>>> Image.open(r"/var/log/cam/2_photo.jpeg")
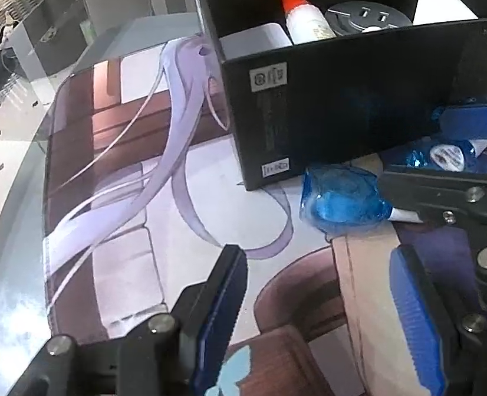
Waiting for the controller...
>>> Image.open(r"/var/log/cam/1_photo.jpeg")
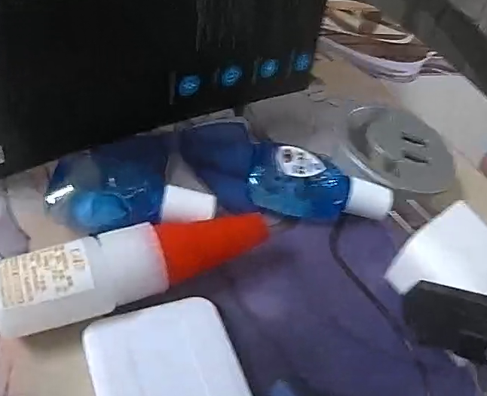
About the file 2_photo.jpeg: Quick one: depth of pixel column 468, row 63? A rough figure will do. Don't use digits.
Thirteen centimetres.

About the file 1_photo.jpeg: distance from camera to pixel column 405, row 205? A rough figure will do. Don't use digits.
Nineteen centimetres.

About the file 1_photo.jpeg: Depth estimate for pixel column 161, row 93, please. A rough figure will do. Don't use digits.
Eighteen centimetres.

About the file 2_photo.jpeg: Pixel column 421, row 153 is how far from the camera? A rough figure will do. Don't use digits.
Fifteen centimetres.

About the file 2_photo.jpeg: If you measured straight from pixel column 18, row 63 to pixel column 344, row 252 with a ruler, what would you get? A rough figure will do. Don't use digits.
Thirty-four centimetres.

